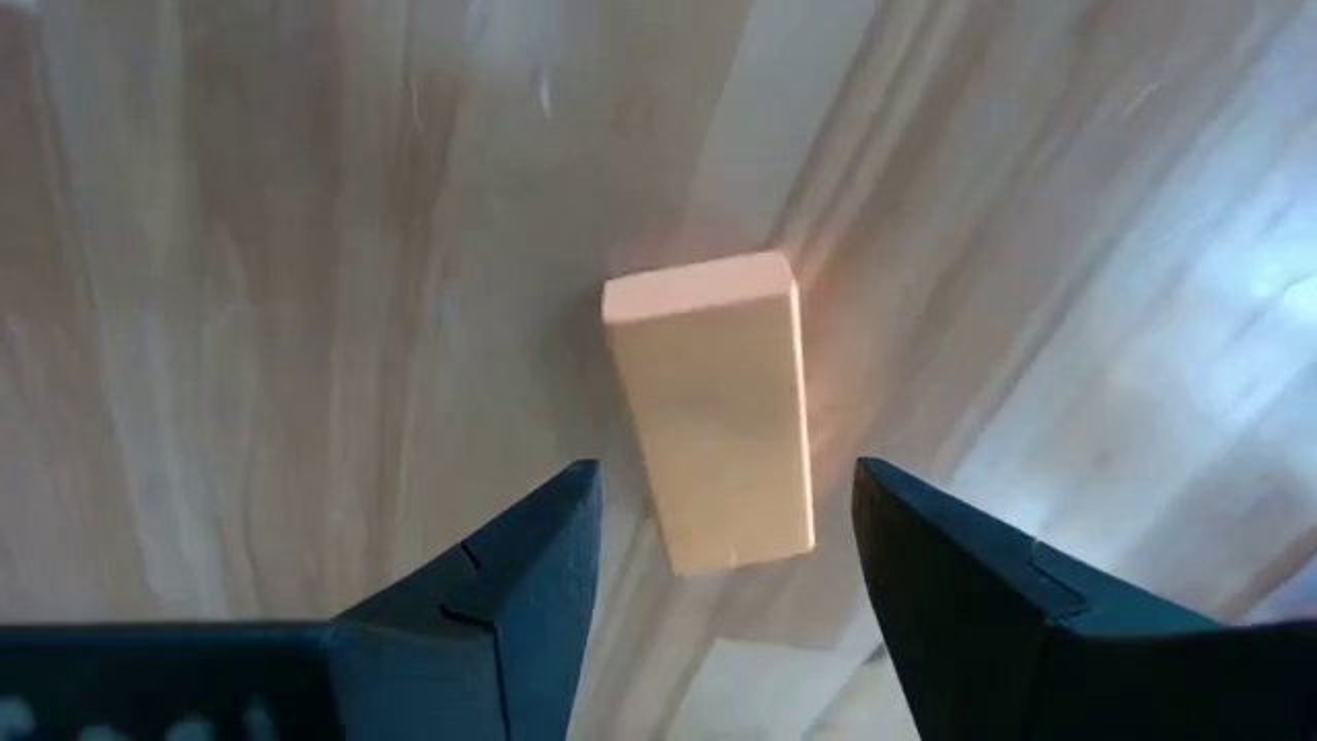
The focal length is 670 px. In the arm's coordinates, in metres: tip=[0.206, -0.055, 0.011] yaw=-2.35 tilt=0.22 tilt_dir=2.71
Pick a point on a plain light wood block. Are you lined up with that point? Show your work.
Plain light wood block: pixel (710, 412)
Where the gripper would land: (726, 443)
Error right in the image ~ -0.003 m
Error up in the image ~ 0.007 m
Image right, in the arm's axes = (cos(yaw), sin(yaw)) = (cos(-2.35), sin(-2.35)) = (-0.703, -0.711)
Image up, in the arm's axes = (-sin(yaw), cos(yaw)) = (0.711, -0.703)
Move = error right * image right + error up * image up = -0.003 * (-0.703, -0.711) + 0.007 * (0.711, -0.703) = (0.007, -0.003) m
Goal = tip + move = (0.206, -0.055) + (0.007, -0.003) = (0.213, -0.058) m
Length of the move = sqrt(0.007**2 + (-0.003)**2) = 0.008 m
Lined up (within 0.02 m)? 0.008 < 0.02, so yes
